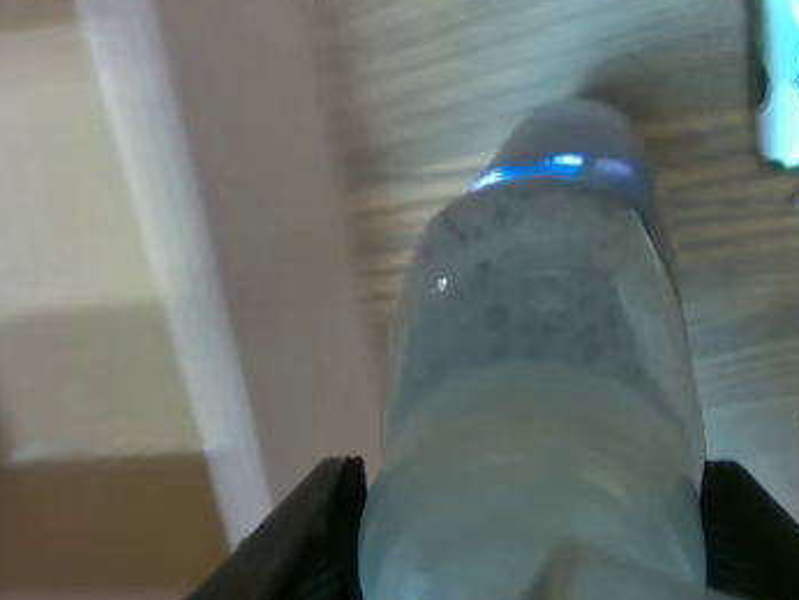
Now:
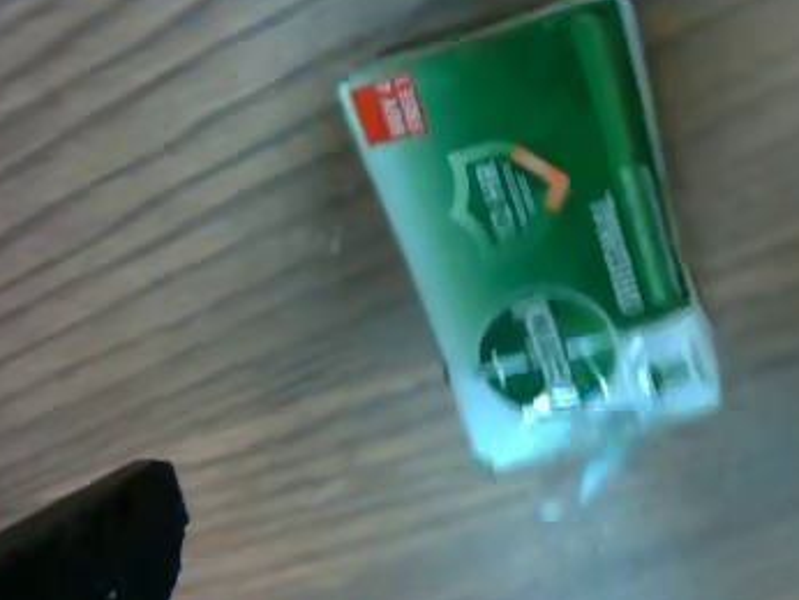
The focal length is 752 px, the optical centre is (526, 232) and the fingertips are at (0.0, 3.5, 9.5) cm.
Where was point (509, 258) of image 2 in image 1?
out of view
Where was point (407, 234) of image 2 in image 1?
out of view
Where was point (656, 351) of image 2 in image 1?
out of view
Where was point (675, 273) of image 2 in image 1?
out of view
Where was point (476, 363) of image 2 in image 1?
[797, 73]
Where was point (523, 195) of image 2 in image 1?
out of view
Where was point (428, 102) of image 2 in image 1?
out of view
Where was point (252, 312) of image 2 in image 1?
[620, 51]
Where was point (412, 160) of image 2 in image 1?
out of view
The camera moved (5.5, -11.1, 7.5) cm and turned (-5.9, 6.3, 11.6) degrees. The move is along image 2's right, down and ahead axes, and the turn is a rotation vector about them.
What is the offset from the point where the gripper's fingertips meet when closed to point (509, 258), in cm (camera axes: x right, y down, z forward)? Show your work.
In image 1: out of view, so can't triangulate
Estimated depth ≈ 14.6 cm
Right of the camera = (x − centre x) × depth / focal length = (509 − 526) × 14.6 / 752 = -0.3 cm
Down from the camera = (y − centre y) × depth / focal length = (258 − 232) × 14.6 / 752 = 0.5 cm
From the fingertips = (right, down, depth) − fingertips = (-0.3, 0.5, 14.6) − (0.0, 3.5, 9.5) = (-0.3, -3.0, 5.1) cm
Is that point where the fingertips would close? no
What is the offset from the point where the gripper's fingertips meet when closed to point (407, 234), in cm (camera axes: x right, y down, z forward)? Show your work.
In image 1: out of view, so can't triangulate
Estimated depth ≈ 14.7 cm
Right of the camera = (x − centre x) × depth / focal length = (407 − 526) × 14.7 / 752 = -2.3 cm
Down from the camera = (y − centre y) × depth / focal length = (234 − 232) × 14.7 / 752 = 0.0 cm
From the fingertips = (right, down, depth) − fingertips = (-2.3, 0.0, 14.7) − (0.0, 3.5, 9.5) = (-2.3, -3.5, 5.2) cm
Is that point where the fingertips would close? no
